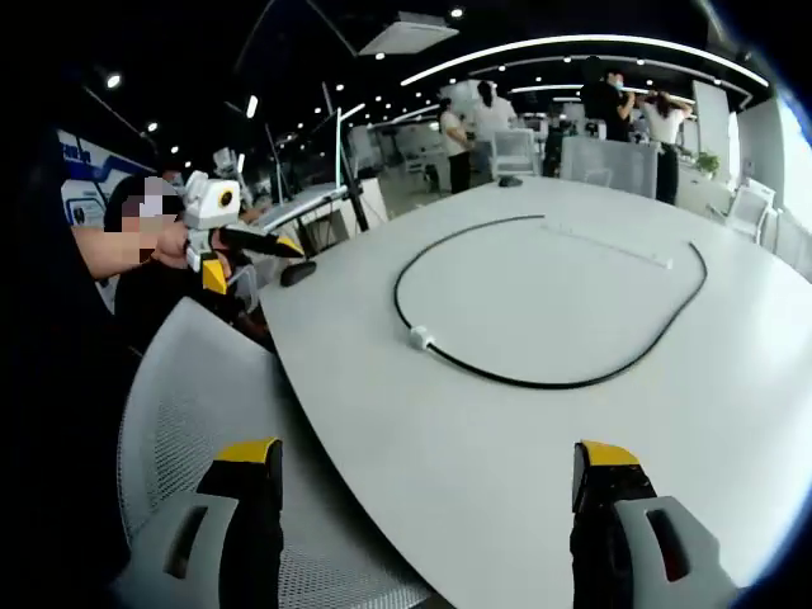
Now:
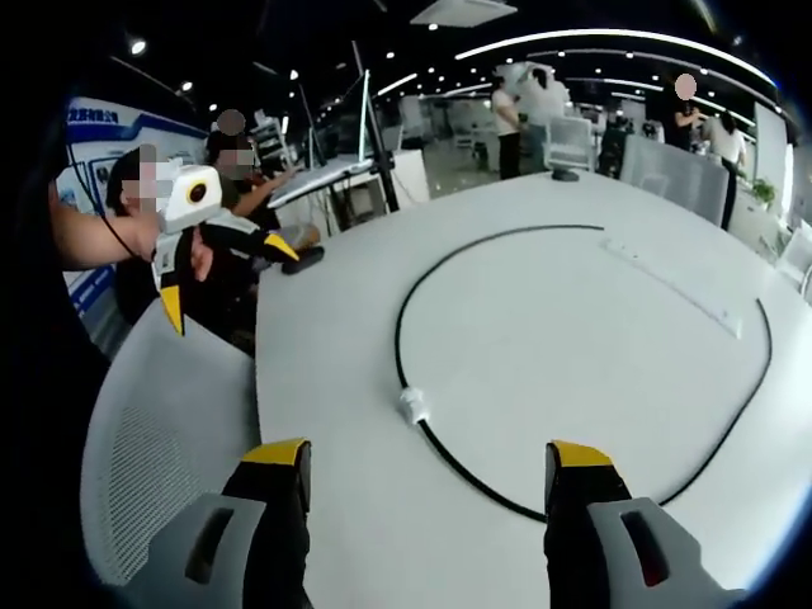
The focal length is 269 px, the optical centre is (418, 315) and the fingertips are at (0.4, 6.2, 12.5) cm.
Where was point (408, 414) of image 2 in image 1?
[419, 344]
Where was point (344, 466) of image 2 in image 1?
[376, 387]
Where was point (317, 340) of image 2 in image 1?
[329, 319]
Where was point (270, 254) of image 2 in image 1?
[282, 252]
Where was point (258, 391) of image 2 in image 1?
[283, 366]
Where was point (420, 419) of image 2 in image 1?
[428, 343]
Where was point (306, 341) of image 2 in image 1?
[319, 323]
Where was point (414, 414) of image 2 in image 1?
[423, 341]
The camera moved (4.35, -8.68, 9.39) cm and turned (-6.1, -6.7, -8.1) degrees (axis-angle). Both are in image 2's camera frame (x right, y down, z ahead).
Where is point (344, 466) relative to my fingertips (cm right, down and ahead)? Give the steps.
Match in image 1: (376, 387)
Lens distortion: too large to triangulate
Depth by eye ≈ 20.3 cm
Right of the camera ≈ -6.5 cm
Down from the camera ≈ 13.2 cm
Offset = (right, down, depth) - fingertips = (-6.5, 13.2, 20.3) - (0.4, 6.2, 12.5) = (-6.9, 7.0, 7.8) cm
Would closing now pinch that exact spot? no
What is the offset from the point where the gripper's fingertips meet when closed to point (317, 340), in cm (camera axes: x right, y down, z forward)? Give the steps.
Match in image 1: (329, 319)
Lens distortion: small
Without the rotation = (329, 319) rotated by (6.1, 6.7, 8.1) degrees = (365, 281)
Parallax in y = 281 - 340 = -59 px
Pixels from centre = 281 - 315 = -34 px
Depth = (focal length × move down - pixels from centre × move ahead) / parallax = (269 × (-8.68) - (-34) × 9.39) / (-59) = (-2334.92 - (-319.26)) / (-59) = -2015.66 / (-59) = 34.2 cm
Right of the camera ≈ -13.4 cm
Down from the camera ≈ 3.3 cm
Offset = (right, down, depth) - fingertips = (-13.4, 3.3, 34.2) - (0.4, 6.2, 12.5) = (-13.8, -2.9, 21.7) cm
Would closing now pinch that exact spot? no
